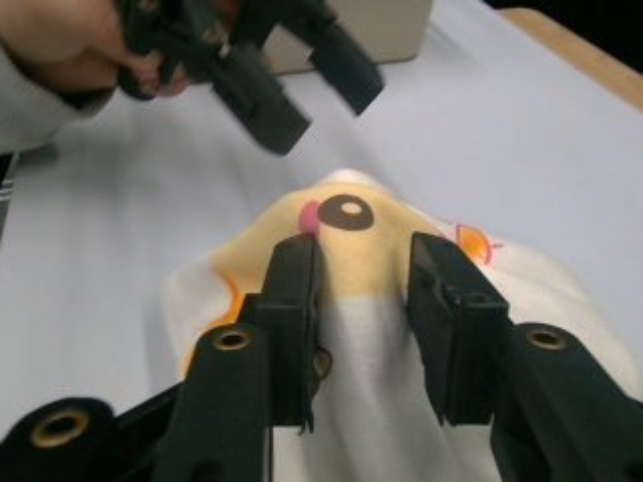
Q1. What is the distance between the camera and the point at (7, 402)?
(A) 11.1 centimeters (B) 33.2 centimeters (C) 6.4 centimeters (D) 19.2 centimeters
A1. (D)

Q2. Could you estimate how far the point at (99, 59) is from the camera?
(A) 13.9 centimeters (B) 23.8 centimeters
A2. (B)

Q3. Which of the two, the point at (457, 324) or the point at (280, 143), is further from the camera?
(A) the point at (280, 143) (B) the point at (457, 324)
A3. (A)

